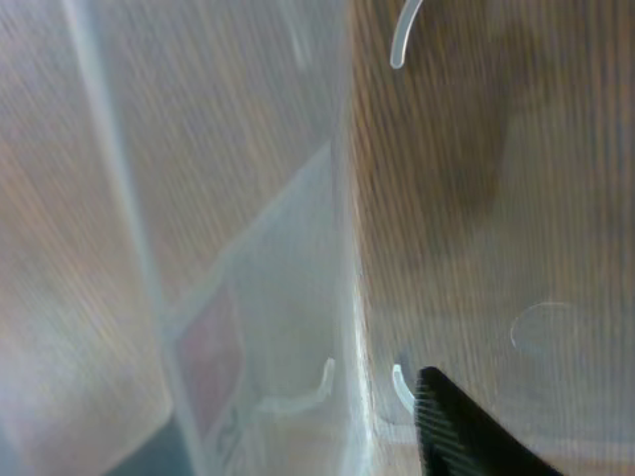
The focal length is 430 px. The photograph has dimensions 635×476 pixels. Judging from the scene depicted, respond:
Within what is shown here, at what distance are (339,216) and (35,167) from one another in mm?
92

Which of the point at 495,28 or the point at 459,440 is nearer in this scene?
the point at 459,440

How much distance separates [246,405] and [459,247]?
91mm

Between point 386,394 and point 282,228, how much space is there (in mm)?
68

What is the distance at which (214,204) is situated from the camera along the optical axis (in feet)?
0.412

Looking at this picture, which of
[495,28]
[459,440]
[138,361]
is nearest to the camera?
[459,440]

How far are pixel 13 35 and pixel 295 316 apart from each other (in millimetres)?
109

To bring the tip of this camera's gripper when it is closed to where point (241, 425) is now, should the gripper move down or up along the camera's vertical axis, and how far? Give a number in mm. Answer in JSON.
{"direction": "down", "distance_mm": 33}

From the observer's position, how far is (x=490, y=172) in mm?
108

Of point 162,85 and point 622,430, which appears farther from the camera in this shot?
point 622,430

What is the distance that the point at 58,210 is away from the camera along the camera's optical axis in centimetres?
13.6

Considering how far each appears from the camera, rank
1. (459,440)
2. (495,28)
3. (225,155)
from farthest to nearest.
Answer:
1. (225,155)
2. (495,28)
3. (459,440)

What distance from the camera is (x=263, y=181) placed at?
0.120 metres

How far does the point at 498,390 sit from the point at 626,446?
48 millimetres

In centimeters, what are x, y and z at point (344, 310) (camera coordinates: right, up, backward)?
(0.8, -2.2, -13.2)

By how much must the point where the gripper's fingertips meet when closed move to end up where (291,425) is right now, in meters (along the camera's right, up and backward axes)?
(-0.011, -0.033, -0.058)

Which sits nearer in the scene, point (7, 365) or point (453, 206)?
point (453, 206)

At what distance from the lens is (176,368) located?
155 millimetres

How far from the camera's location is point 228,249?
13.1 cm

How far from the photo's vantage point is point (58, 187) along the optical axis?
132mm

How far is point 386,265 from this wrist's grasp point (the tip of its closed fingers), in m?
0.043

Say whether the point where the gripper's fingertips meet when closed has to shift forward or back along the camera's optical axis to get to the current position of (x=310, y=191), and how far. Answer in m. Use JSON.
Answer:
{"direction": "forward", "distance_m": 0.024}

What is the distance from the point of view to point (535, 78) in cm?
9.8

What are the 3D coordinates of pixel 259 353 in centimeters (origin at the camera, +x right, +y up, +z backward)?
(-1.9, -3.8, -14.2)

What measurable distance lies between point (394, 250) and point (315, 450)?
3.42 inches

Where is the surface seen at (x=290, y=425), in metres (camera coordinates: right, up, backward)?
(-0.010, -0.067, -0.153)

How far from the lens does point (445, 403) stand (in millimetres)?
74
